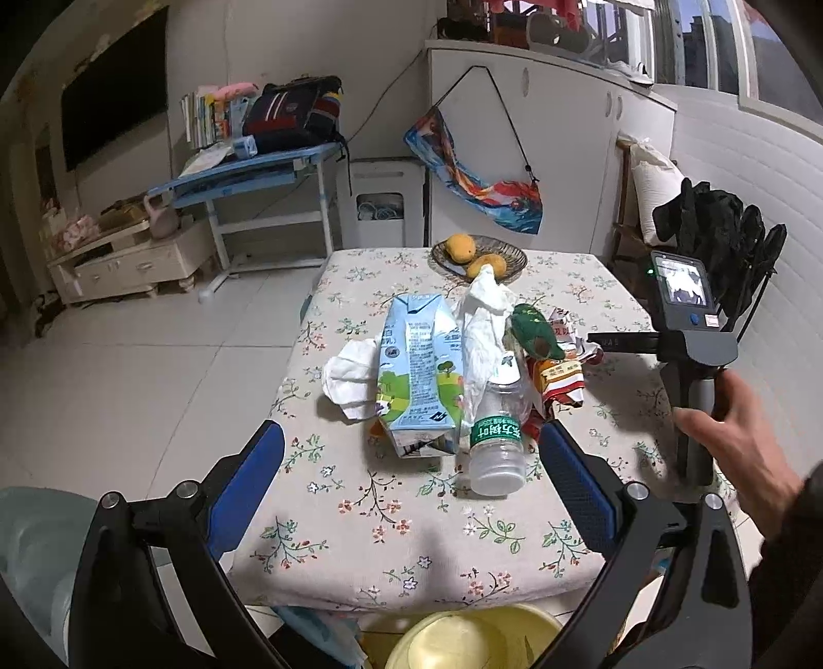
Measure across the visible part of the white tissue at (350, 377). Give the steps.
True size: about 7.0 cm
Endpoints: (348, 417), (352, 341)
Apparent size = sqrt((352 - 348)^2 + (417 - 341)^2) = 76 px
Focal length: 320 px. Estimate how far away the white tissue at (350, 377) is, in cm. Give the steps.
Depth = focal length * true size / apparent size = 320 * 7.0 / 76 = 29.5 cm
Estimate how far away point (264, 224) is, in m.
1.279
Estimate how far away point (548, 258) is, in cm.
51.7
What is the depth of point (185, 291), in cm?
131.2
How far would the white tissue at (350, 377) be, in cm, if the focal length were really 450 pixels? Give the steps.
Depth = focal length * true size / apparent size = 450 * 7.0 / 76 = 41.4 cm
